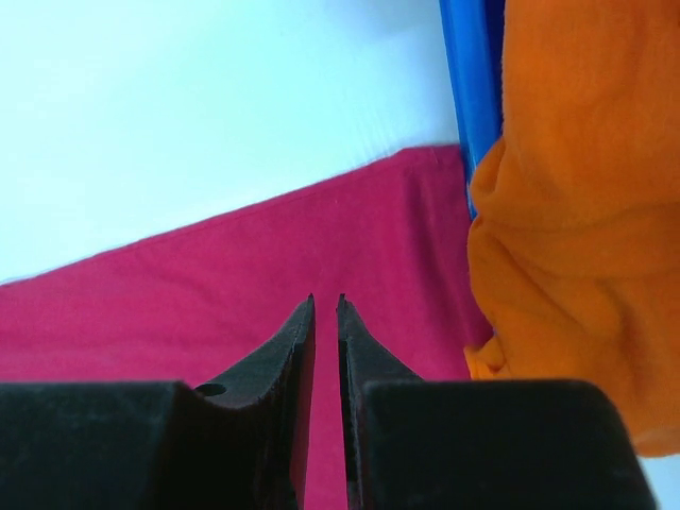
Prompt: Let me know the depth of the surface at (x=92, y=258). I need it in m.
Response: Around 0.280 metres

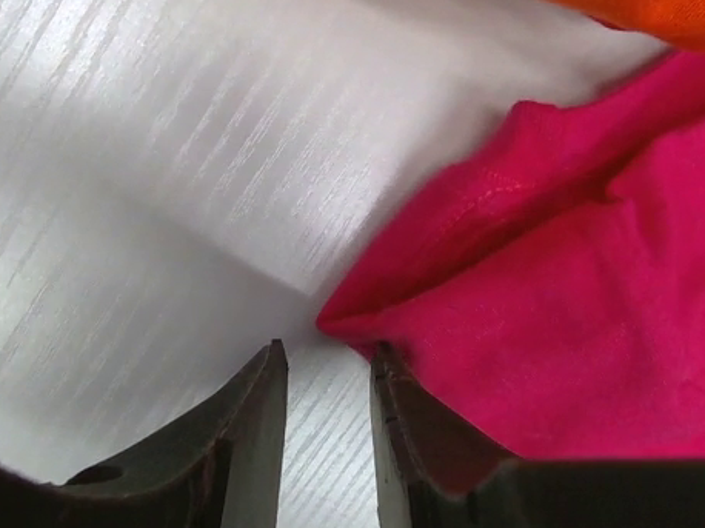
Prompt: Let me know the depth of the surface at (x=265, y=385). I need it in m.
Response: Around 0.122 metres

